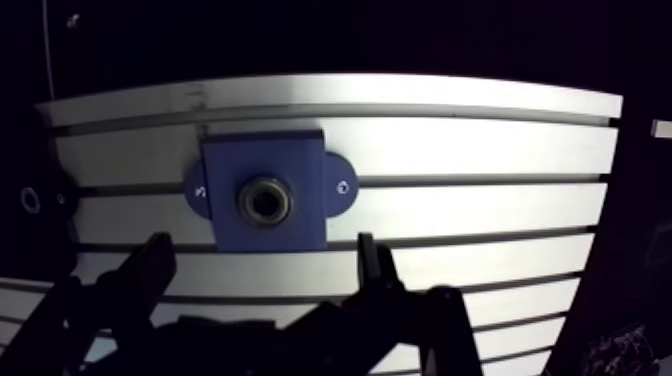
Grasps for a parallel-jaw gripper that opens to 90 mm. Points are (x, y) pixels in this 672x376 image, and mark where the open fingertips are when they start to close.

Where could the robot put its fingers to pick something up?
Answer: [[203, 189], [335, 185]]

